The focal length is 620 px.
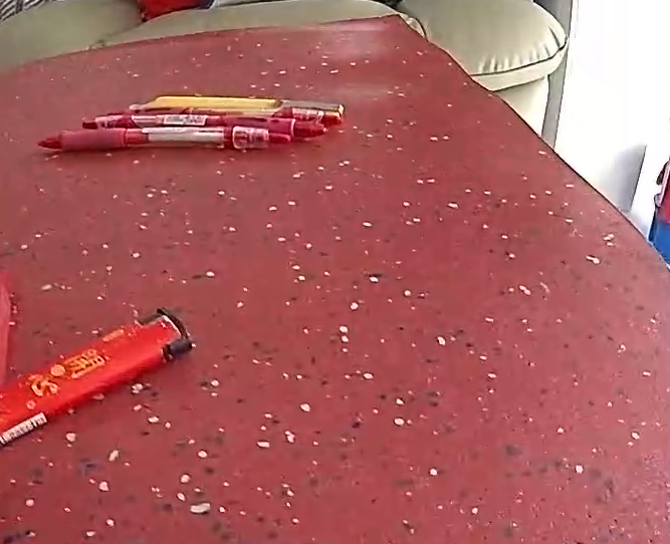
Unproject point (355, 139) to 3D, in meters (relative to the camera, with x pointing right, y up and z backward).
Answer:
(0.013, 0.070, -0.324)

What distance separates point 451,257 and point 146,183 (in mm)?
144

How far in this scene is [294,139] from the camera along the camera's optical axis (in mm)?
321

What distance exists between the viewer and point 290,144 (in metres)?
0.318

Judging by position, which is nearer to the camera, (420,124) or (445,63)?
(420,124)

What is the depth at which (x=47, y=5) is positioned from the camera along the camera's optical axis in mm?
1003

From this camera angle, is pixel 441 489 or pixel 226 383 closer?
pixel 441 489

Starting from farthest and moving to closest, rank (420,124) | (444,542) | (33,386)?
(420,124) > (33,386) > (444,542)

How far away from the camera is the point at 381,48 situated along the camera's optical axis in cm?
47.1

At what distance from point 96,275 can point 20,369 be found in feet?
0.171

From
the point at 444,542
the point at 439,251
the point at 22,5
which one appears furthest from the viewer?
the point at 22,5

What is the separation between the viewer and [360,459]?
156 mm

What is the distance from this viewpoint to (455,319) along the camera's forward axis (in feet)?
0.675

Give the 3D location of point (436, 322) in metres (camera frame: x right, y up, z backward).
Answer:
(0.034, -0.016, -0.204)

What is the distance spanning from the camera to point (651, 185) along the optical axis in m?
1.435

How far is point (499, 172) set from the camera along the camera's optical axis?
0.983 ft

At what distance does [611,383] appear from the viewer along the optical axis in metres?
0.185

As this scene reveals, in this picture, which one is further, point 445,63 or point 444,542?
point 445,63

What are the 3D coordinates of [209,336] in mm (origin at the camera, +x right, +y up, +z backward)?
(-40, -21, -193)

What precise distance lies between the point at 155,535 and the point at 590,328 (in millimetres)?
160

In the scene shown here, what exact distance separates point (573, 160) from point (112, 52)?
1.164 meters

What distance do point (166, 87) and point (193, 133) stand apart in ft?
0.362

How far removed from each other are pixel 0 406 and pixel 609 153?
4.939ft
